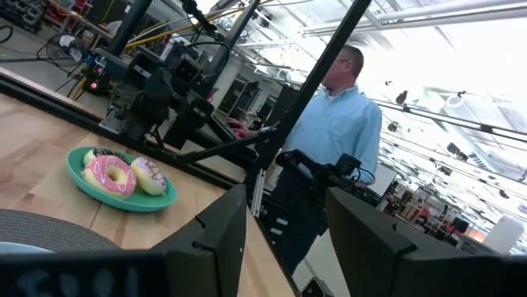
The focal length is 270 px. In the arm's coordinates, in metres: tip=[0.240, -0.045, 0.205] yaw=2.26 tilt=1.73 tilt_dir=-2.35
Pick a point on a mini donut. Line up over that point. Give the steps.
Mini donut: at (95, 153)
Going straight down, the gripper lands: below the image
Error right in the image ~ -0.216 m
Error up in the image ~ 0.297 m
Image right, in the arm's axes = (cos(yaw), sin(yaw)) = (cos(2.26), sin(2.26)) = (-0.636, 0.772)
Image up, in the arm's axes = (-sin(yaw), cos(yaw)) = (-0.772, -0.636)
Move = error right * image right + error up * image up = -0.216 * (-0.636, 0.772) + 0.297 * (-0.772, -0.636) = (-0.092, -0.356) m
Goal = tip + move = (0.240, -0.045) + (-0.092, -0.356) = (0.148, -0.401) m
Length of the move = sqrt((-0.092)**2 + (-0.356)**2) = 0.368 m
Lined up already (within 0.02 m)? 0.368 >= 0.02, so no
